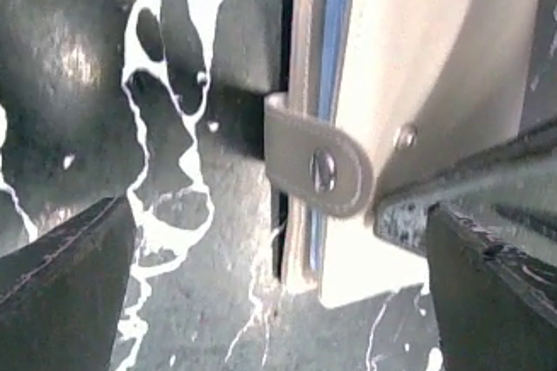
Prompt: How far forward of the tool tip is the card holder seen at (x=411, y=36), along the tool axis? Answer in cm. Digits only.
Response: 5.1

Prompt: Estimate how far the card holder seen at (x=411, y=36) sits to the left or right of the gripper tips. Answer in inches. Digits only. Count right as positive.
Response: 1.4

